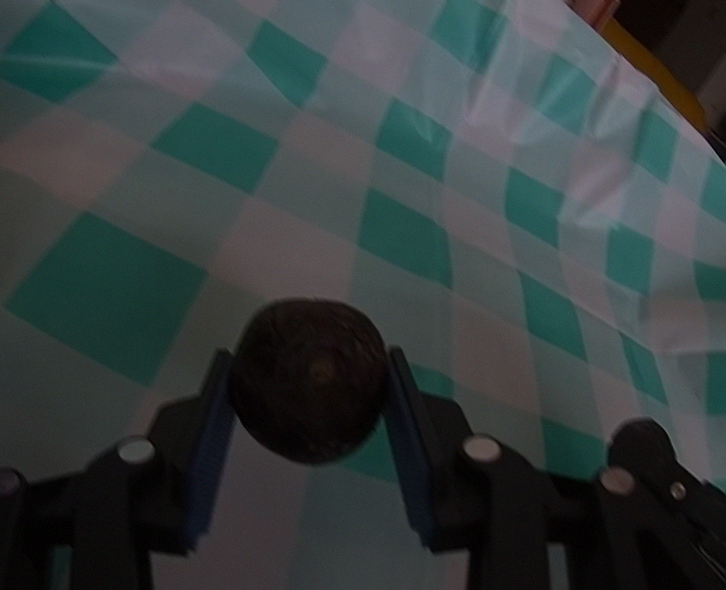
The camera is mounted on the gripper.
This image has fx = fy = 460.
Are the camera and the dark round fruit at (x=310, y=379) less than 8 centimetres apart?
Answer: no
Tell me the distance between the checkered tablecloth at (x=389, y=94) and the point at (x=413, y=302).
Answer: It's about 18.9 centimetres.
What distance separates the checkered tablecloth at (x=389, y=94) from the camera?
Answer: I'd estimate 32.9 centimetres.
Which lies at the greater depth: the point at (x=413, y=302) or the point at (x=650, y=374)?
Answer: It's the point at (x=650, y=374).
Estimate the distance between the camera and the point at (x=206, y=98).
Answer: Somewhere near 24.5 centimetres.
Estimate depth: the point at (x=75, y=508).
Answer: Estimated at 6.5 centimetres.
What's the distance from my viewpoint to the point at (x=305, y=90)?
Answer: Approximately 29.9 centimetres.
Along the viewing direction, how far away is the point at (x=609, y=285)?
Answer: About 36.4 centimetres.
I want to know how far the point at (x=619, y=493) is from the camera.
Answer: That's 7.0 centimetres.
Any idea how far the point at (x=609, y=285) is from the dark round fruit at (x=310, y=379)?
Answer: I'd say 34.3 centimetres.
